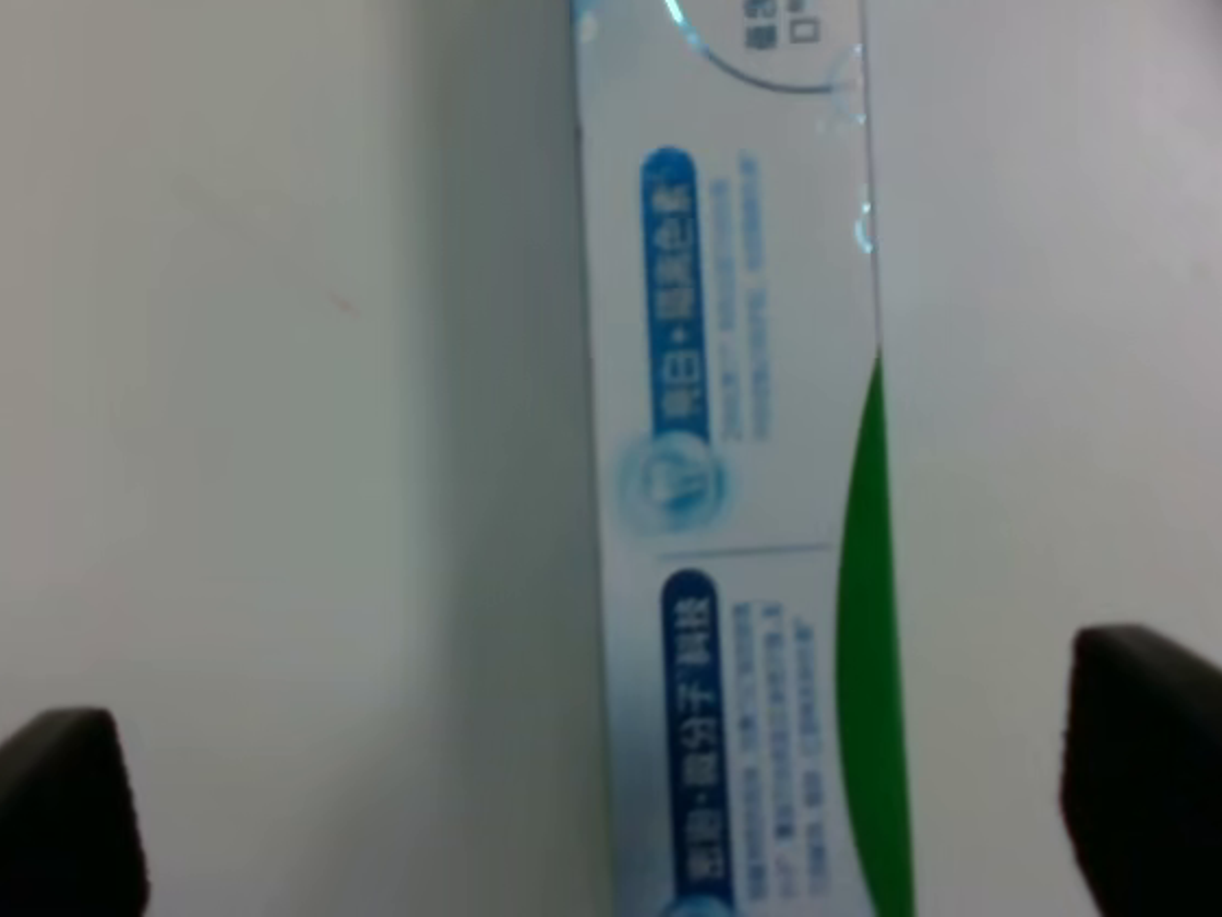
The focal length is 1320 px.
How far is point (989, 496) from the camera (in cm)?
23.8
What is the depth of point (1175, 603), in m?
0.235
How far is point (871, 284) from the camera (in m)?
0.186
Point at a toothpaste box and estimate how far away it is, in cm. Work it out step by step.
Pixel: (751, 649)
Edge pixels: (594, 399), (880, 386)
Apparent size = √((880 − 594)² + (399 − 386)²) = 286 px
Real size ≈ 4.0 cm
Depth = focal length × real size / apparent size = 1320 × 4.0 / 286 = 18.5 cm
